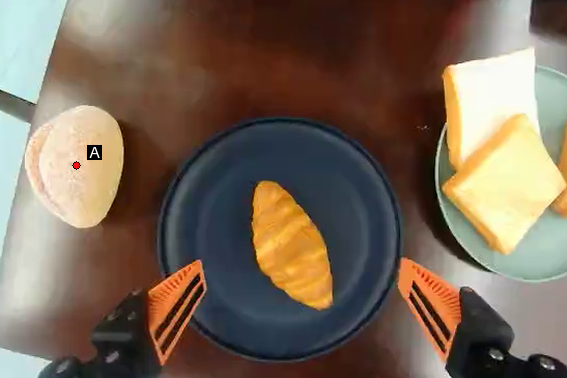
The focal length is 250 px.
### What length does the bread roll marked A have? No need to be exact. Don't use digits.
One hundred five millimetres.

